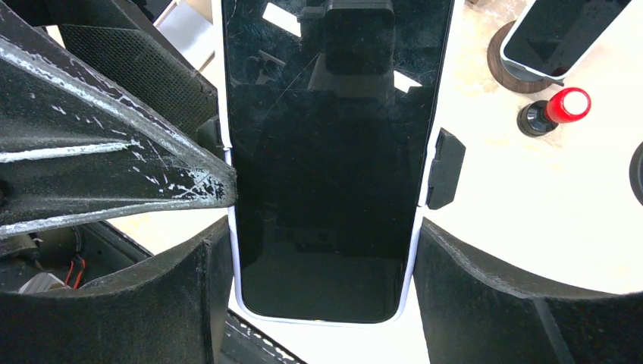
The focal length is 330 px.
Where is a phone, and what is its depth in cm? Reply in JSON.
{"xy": [329, 90], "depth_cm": 10.7}
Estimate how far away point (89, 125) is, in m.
0.096
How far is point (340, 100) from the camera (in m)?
0.108
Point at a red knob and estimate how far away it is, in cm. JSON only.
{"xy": [568, 106], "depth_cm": 32.9}
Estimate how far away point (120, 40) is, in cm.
12.3
